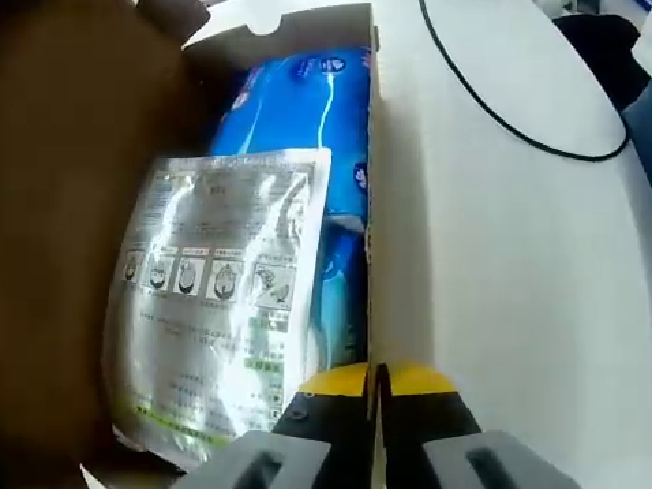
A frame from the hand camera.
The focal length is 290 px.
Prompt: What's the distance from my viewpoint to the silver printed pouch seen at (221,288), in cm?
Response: The camera is 11.6 centimetres from the silver printed pouch seen at (221,288).

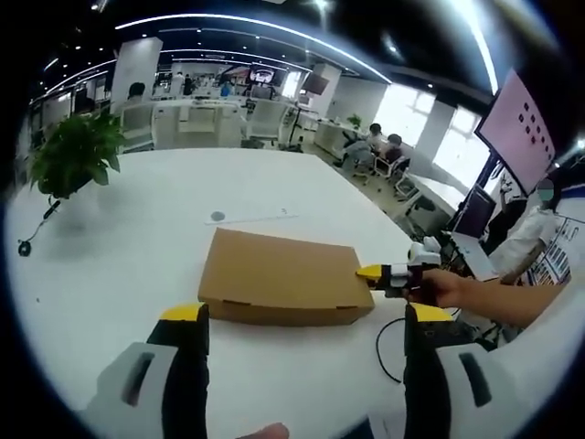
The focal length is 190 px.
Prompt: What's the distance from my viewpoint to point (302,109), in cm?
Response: The camera is 319.2 centimetres from point (302,109).

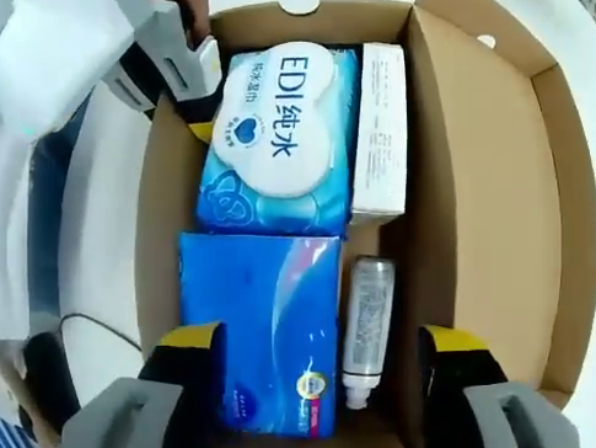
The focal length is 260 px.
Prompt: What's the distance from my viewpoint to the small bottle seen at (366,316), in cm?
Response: The camera is 15.3 centimetres from the small bottle seen at (366,316).

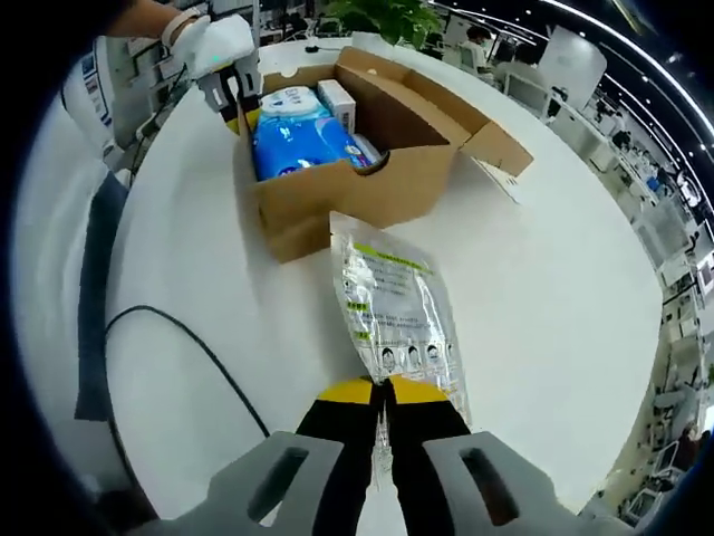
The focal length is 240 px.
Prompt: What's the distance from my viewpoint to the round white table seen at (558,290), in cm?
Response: The camera is 22.0 centimetres from the round white table seen at (558,290).

